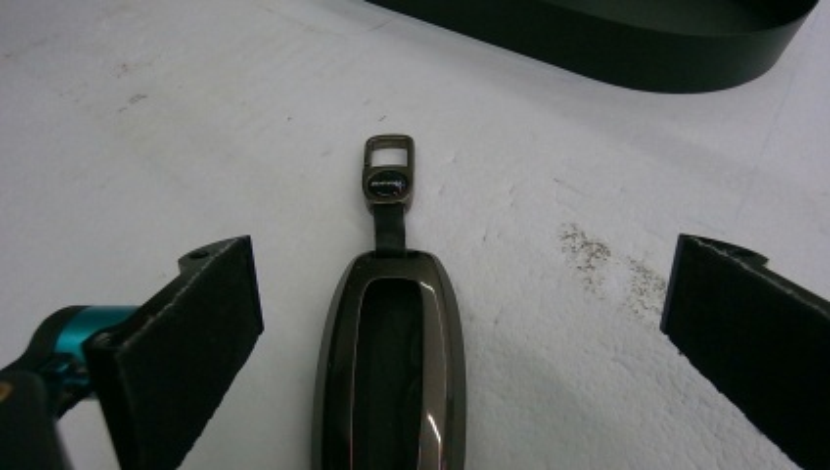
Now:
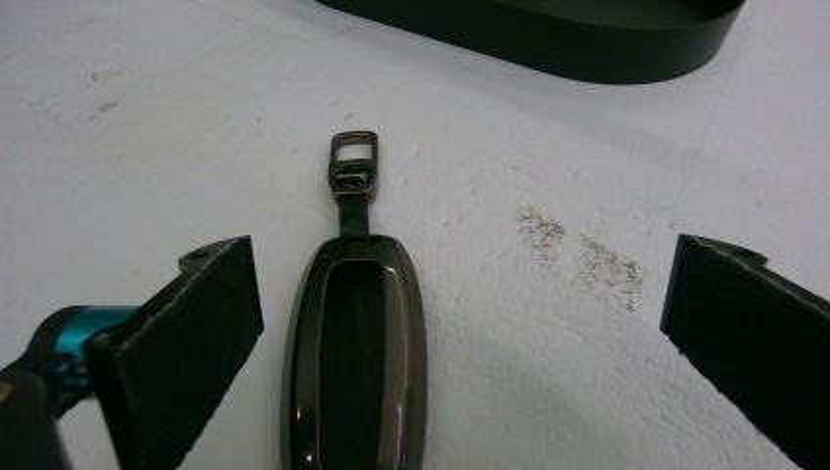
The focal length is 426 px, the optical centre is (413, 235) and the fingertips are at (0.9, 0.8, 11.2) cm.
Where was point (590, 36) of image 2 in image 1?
[641, 41]
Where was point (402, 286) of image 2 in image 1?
[441, 307]
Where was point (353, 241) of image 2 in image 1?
[389, 257]
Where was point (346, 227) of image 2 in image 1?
[382, 240]
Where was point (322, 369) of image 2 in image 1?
[356, 394]
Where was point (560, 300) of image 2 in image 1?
[606, 328]
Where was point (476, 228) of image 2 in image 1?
[516, 244]
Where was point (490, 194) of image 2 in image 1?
[531, 209]
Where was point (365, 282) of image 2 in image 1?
[402, 302]
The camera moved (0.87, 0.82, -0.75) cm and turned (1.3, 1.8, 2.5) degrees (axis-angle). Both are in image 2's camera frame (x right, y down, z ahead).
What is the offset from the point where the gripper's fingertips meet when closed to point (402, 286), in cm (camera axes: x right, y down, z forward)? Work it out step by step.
Same point in image 1: (441, 307)
Lens distortion: small
Without the rotation = (441, 307) rotated by (-1.3, -1.8, -2.5) degrees = (431, 316)
Disparity in y = 316 - 286 = 30 px
Pixels from centre = 316 - 235 = 81 px
Depth = (focal length × move down - pixels from centre × move ahead) / disparity = (426 × 0.82 - 81 × (-0.75)) / 30 = (349.32 - (-60.75)) / 30 = 410.07 / 30 = 13.7 cm
Right of the camera = (x - centre x) × depth / focal length = (402 - 413) × 13.7 / 426 = -0.4 cm
Down from the camera = (y - centre y) × depth / focal length = (286 - 235) × 13.7 / 426 = 1.6 cm
Offset = (right, down, depth) - fingertips = (-0.4, 1.6, 13.7) - (0.9, 0.8, 11.2) = (-1.3, 0.8, 2.5) cm
Between the fingers? no
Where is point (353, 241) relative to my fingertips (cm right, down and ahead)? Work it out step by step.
Same point in image 1: (389, 257)
Lens distortion: small
Without the rotation = (389, 257) rotated by (-1.3, -1.8, -2.5) degrees = (377, 268)
Disparity in y = 268 - 241 = 27 px
Pixels from centre = 268 - 235 = 33 px
Depth = (focal length × move down - pixels from centre × move ahead) / disparity = (426 × 0.82 - 33 × (-0.75)) / 27 = (349.32 - (-24.75)) / 27 = 374.07 / 27 = 13.9 cm
Right of the camera = (x - centre x) × depth / focal length = (353 - 413) × 13.9 / 426 = -2.0 cm
Down from the camera = (y - centre y) × depth / focal length = (241 - 235) × 13.9 / 426 = 0.2 cm
Offset = (right, down, depth) - fingertips = (-2.0, 0.2, 13.9) - (0.9, 0.8, 11.2) = (-2.9, -0.6, 2.7) cm
Between the fingers? no
